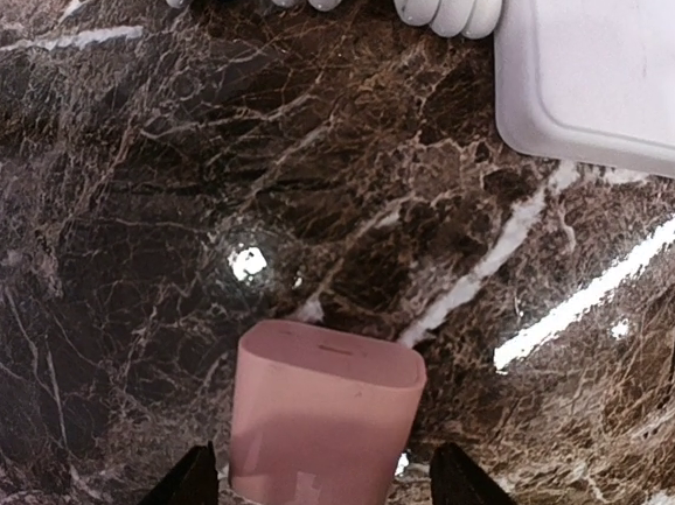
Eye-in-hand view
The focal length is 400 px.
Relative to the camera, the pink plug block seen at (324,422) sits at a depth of 8 cm.
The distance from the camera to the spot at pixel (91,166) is 11 cm.
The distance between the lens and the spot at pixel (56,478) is 13 cm.
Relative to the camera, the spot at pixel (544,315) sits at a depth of 10 cm.
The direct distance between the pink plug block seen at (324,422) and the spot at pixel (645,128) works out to 9 cm.
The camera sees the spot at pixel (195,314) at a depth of 11 cm.
